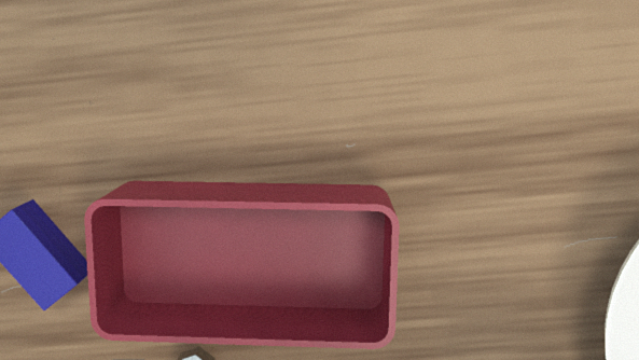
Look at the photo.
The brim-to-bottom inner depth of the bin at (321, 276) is 3 cm.
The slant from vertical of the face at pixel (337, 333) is 0°.
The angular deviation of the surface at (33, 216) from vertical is 0°.
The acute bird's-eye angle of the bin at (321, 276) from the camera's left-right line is 1°.
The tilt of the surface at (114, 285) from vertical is 0°.
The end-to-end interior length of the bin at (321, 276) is 11 cm.
